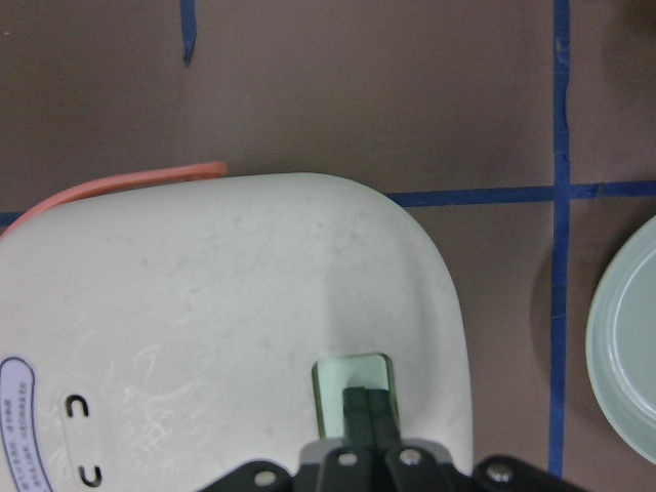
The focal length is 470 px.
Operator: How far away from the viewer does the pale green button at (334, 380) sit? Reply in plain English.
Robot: Seen from the camera, the pale green button at (334, 380) lies at a depth of 15.3 cm.
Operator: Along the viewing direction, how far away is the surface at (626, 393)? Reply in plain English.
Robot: The distance from the camera to the surface at (626, 393) is 32.0 cm.
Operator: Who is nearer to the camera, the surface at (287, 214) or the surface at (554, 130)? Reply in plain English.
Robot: Of the surface at (287, 214) and the surface at (554, 130), nearest the camera position is the surface at (287, 214).
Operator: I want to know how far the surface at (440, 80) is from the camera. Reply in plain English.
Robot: The camera sees the surface at (440, 80) at a depth of 31.5 cm.
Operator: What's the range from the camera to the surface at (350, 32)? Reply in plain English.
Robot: The image puts the surface at (350, 32) at a depth of 31.6 cm.
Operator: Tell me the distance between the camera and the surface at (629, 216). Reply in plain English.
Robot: The camera is separated from the surface at (629, 216) by 31.7 cm.
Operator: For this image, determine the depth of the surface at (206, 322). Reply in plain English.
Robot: The estimated depth of the surface at (206, 322) from the camera is 15.3 cm.
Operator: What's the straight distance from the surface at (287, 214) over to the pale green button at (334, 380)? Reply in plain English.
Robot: The actual distance between the surface at (287, 214) and the pale green button at (334, 380) is close to 5.6 cm.
